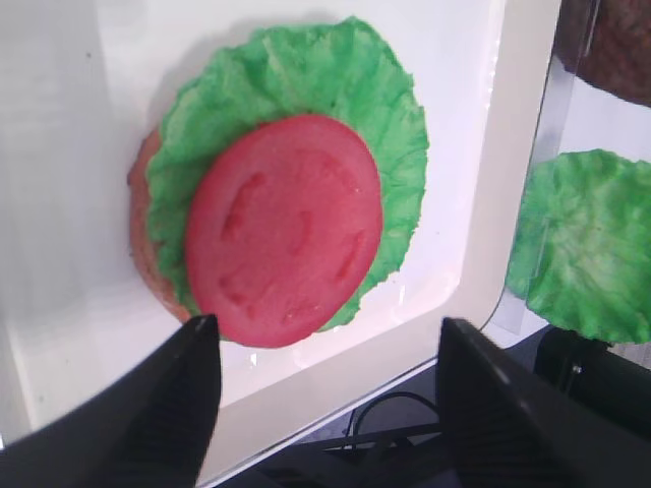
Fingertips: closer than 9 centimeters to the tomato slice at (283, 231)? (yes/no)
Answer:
Yes
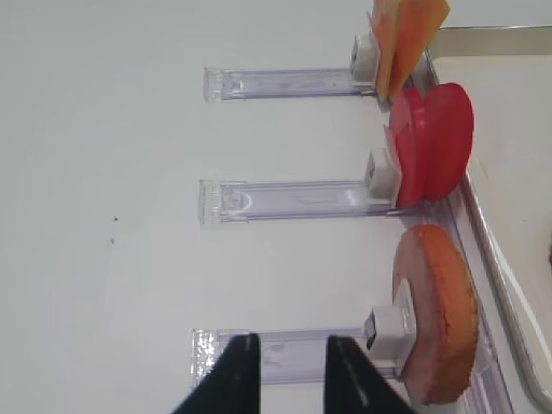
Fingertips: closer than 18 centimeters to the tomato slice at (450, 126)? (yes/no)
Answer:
No
